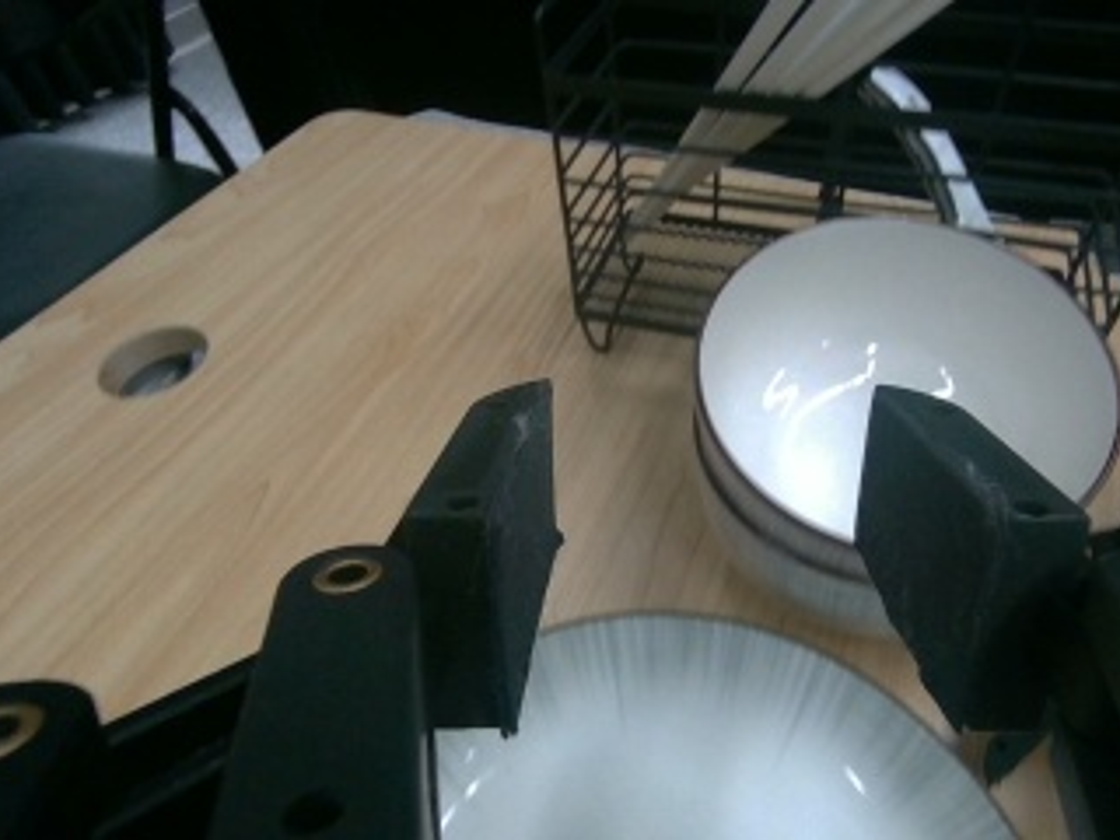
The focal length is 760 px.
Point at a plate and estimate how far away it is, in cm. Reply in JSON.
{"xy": [880, 302], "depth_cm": 22.9}
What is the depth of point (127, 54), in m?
2.003
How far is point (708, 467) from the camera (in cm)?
21.5
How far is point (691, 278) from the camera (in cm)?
37.4
